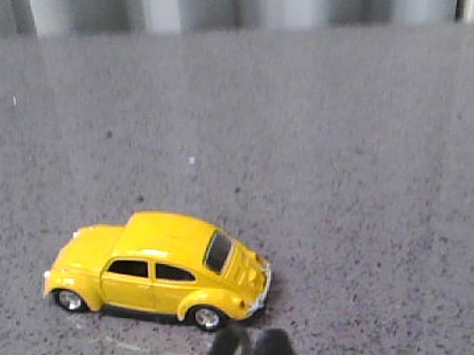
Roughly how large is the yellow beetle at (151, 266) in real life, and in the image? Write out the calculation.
Real size ≈ 10.4 cm
Edge pixels: (60, 253), (269, 283)
Apparent size = √((269 − 60)² + (283 − 253)²) = 211 px
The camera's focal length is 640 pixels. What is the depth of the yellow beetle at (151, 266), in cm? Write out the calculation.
Depth = focal length × real size ÷ apparent size = 640 × 10.4 ÷ 211 = 31.5 cm
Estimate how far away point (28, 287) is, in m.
0.337
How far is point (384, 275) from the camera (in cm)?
33.1
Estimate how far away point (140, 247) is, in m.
0.298
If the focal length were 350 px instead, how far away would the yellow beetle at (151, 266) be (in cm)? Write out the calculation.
Depth = focal length × real size ÷ apparent size = 350 × 10.4 ÷ 211 = 17.3 cm
